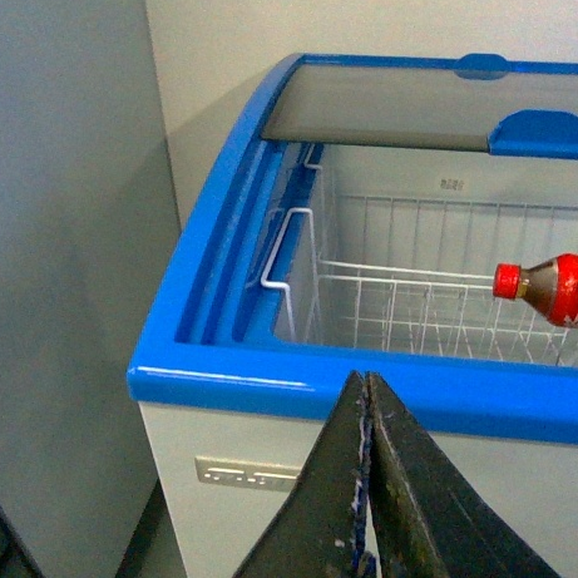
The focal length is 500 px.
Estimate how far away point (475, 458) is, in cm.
26.6
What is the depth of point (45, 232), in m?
0.562
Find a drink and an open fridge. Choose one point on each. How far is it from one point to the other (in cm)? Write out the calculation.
Drink: pixel (553, 290), depth ≈ 35.0 cm
Open fridge: pixel (294, 379), depth ≈ 25.7 cm
Offset in the image plane ≈ 18.3 cm
Depth offset = 35.0 − 25.7 = 9.3 cm
Distance = √(offset in the image plane² + depth offset²) = √(18.3² + 9.3²) = 20.5 cm
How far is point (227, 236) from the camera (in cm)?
35.9
